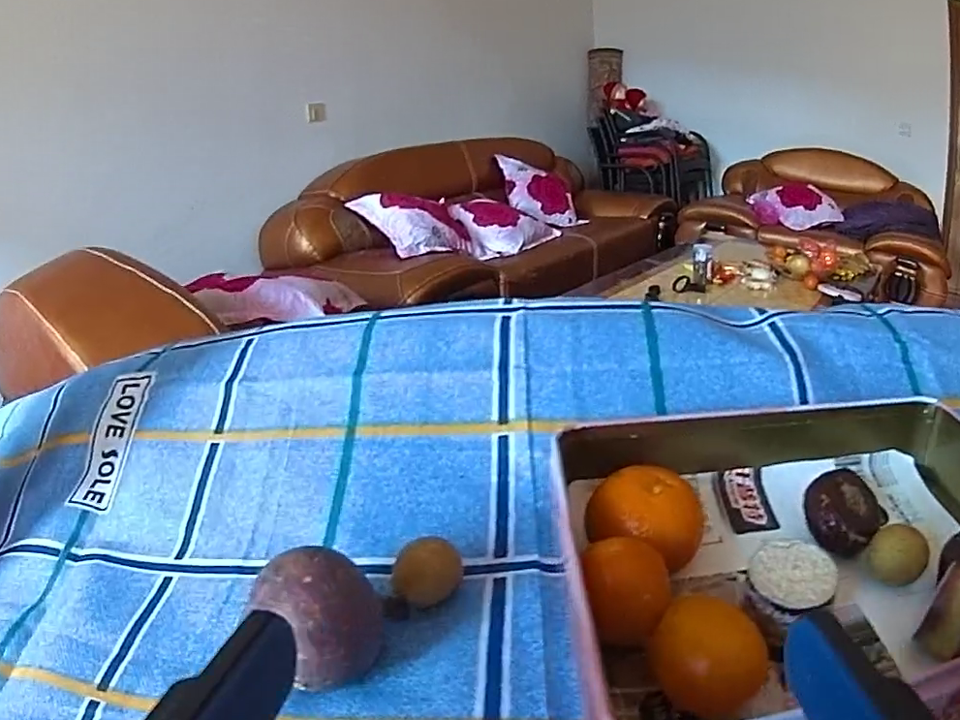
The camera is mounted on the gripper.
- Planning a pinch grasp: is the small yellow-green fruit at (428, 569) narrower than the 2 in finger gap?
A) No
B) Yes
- B
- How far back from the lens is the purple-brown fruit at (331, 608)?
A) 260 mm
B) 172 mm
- B
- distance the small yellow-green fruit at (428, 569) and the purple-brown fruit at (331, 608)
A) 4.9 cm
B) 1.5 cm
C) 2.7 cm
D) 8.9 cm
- A
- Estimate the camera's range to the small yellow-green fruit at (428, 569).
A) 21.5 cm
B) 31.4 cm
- A
